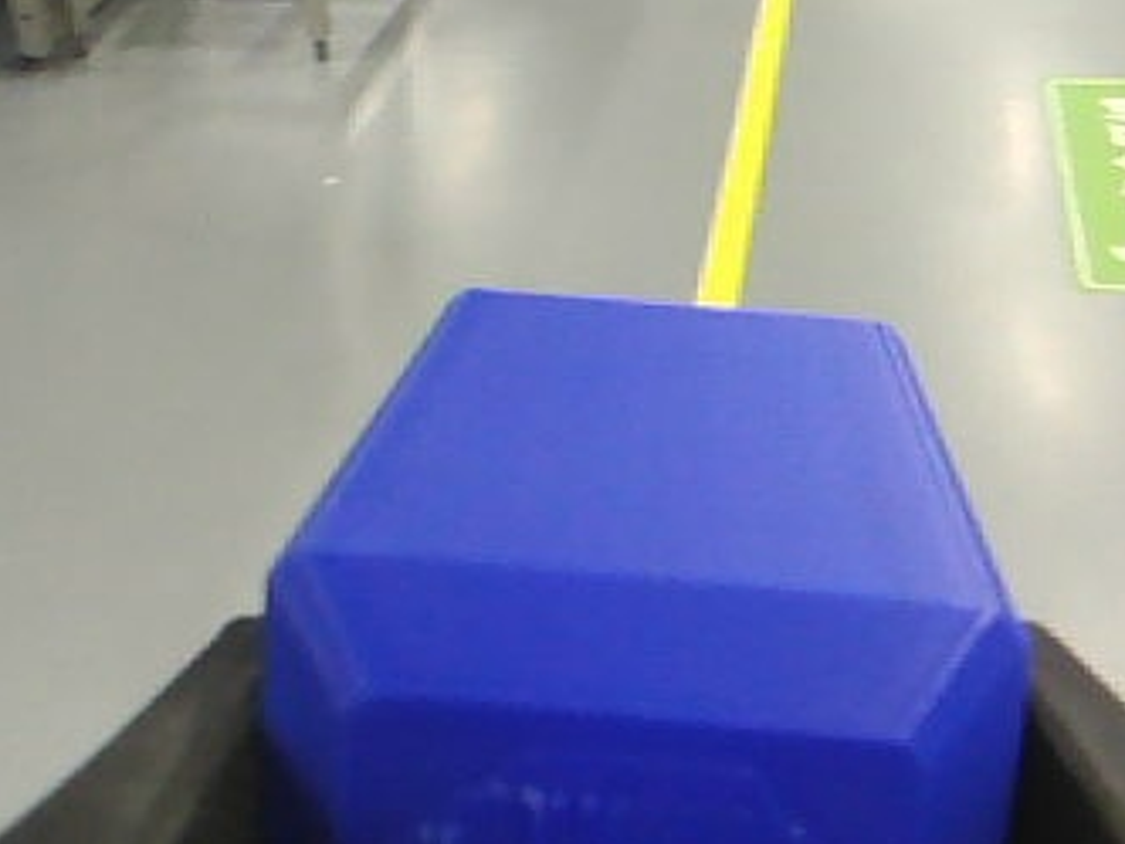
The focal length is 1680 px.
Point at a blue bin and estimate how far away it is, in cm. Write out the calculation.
Position in the image: (638, 615)
Endpoints: (269, 740), (1018, 746)
Size in pixels = sqrt((1018 - 269)^2 + (746 - 740)^2) = 749 px
True size: about 4.4 cm
Depth = focal length * true size / size in pixels = 1680 * 4.4 / 749 = 9.9 cm
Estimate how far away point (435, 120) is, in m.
2.804
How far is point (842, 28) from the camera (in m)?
3.120
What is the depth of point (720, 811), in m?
0.090
